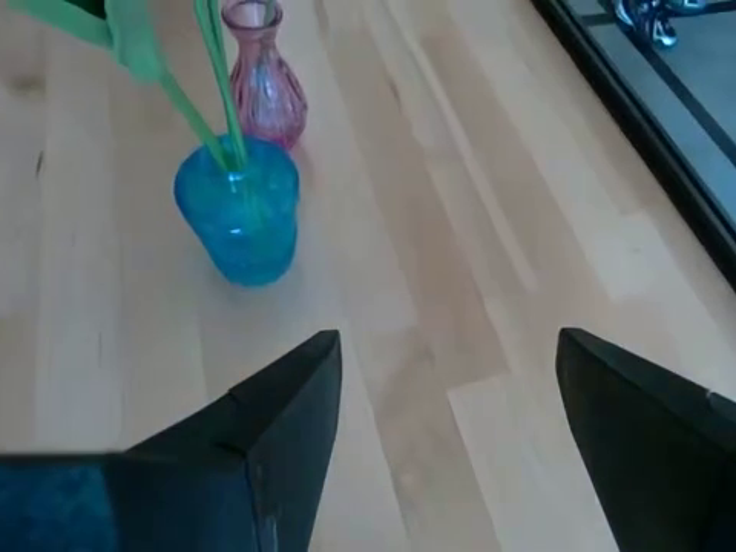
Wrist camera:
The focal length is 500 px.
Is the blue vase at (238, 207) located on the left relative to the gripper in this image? Yes.
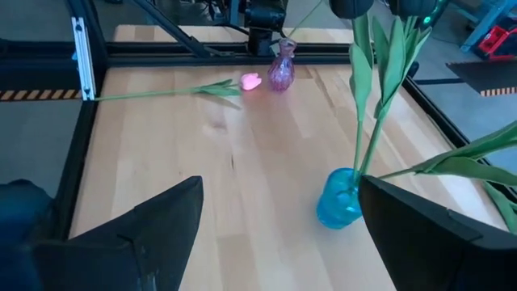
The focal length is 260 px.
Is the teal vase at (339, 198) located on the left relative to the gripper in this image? No.
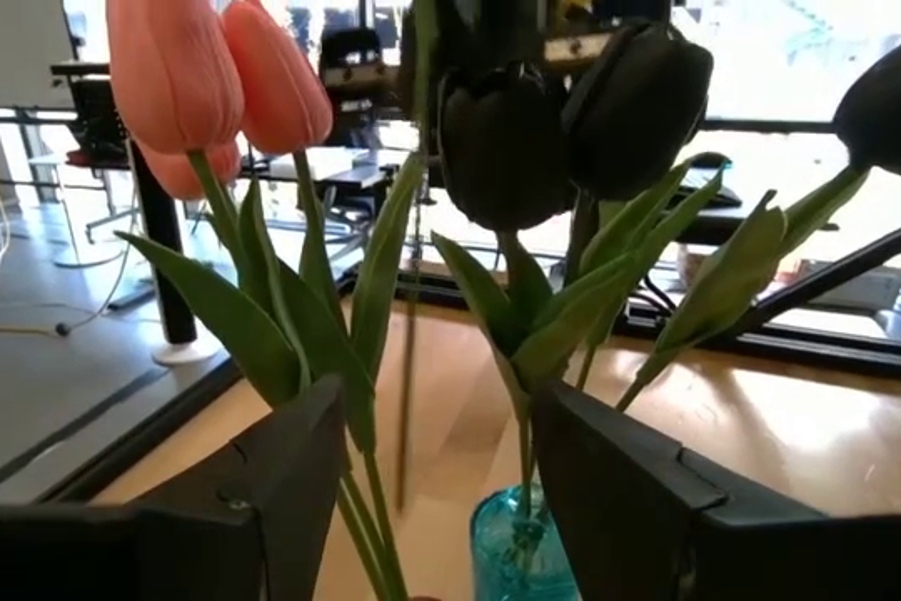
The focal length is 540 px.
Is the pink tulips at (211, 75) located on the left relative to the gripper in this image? Yes.
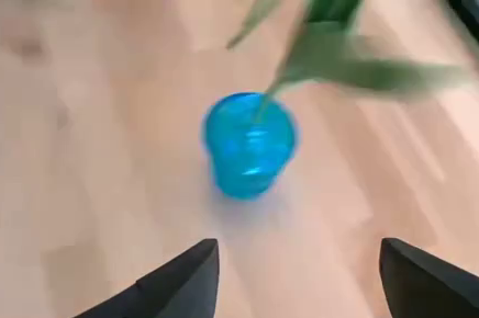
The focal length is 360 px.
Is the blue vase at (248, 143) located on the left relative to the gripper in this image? Yes.
